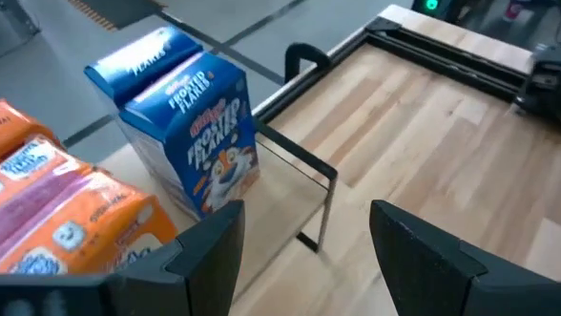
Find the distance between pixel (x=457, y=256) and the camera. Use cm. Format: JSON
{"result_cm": 6.6}
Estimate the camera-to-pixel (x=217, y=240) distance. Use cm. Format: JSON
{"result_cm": 7.4}
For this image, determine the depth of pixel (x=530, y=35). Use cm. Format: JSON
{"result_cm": 190.0}
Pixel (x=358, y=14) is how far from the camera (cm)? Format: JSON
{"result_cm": 243.2}
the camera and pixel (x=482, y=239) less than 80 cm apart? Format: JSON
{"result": true}
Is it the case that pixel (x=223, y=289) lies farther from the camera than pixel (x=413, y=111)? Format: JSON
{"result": false}
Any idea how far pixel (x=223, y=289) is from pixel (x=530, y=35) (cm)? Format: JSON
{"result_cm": 253.6}
